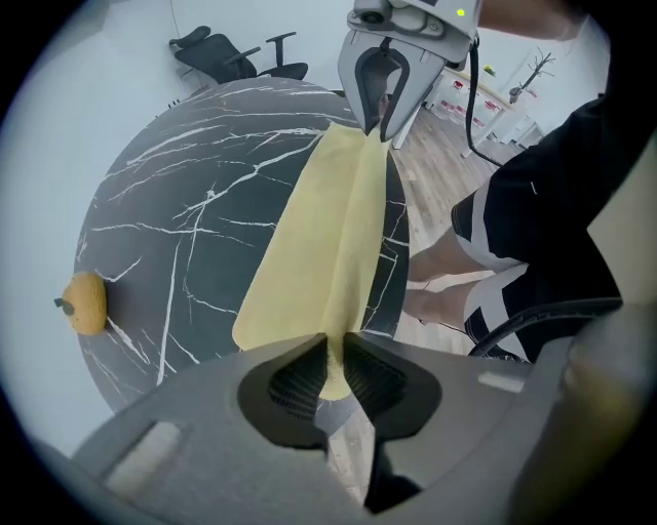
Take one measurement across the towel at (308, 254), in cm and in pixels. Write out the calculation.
Actual span ≈ 9.8 cm
Endpoints: (268, 246), (375, 269)
Apparent span = sqrt((375 - 268)^2 + (269 - 246)^2) = 109 px
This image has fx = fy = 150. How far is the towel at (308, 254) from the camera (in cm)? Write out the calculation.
Depth = focal length * actual span / apparent span = 150 * 9.8 / 109 = 13.5 cm
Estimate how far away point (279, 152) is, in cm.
15.8
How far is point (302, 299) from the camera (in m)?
0.125
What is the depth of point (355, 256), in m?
0.133
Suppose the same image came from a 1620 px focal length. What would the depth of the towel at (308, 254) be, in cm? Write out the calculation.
Depth = focal length * actual span / apparent span = 1620 * 9.8 / 109 = 145.7 cm
